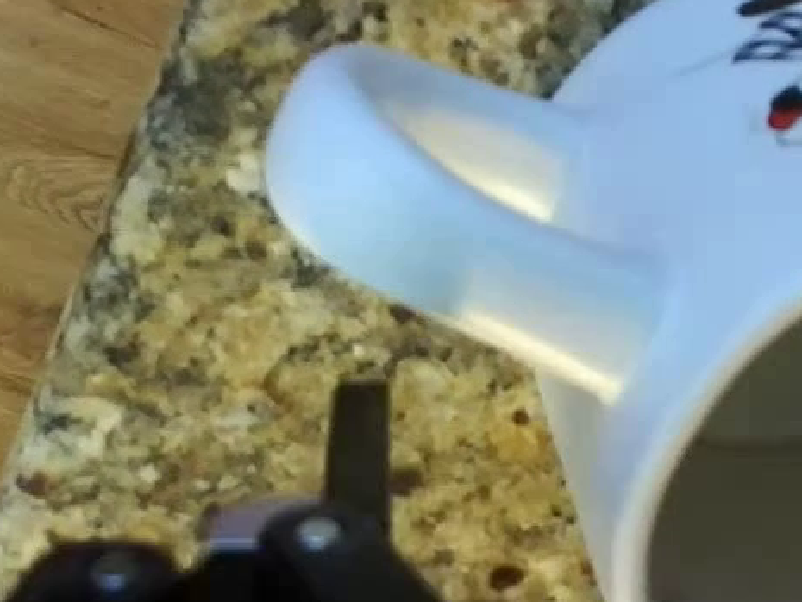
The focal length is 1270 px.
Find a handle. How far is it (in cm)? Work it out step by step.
Position in the image: (556, 295)
Opposite edges: (282, 110), (654, 290)
Apparent size = sqrt((654 - 282)^2 + (290 - 110)^2) = 413 px
Real size ≈ 5.0 cm
Depth = focal length * real size / apparent size = 1270 * 5.0 / 413 = 15.4 cm
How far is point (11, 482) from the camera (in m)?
0.267
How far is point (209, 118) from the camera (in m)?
0.228
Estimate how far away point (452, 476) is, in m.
0.260
